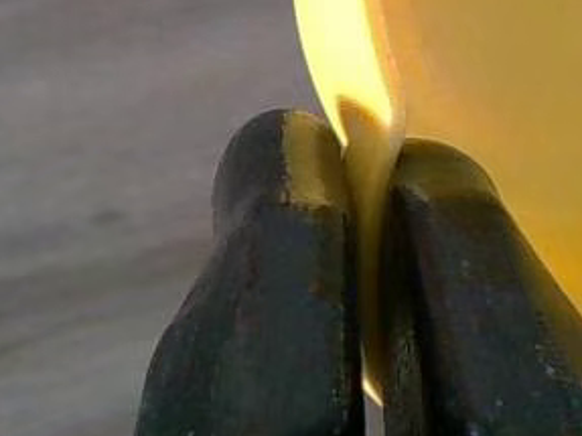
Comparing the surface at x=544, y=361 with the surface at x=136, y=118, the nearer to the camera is the surface at x=544, y=361.
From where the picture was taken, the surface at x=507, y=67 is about 144 millimeters away.
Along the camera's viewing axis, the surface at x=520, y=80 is 145 millimeters out.
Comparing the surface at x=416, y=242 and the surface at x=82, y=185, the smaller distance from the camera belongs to the surface at x=416, y=242.
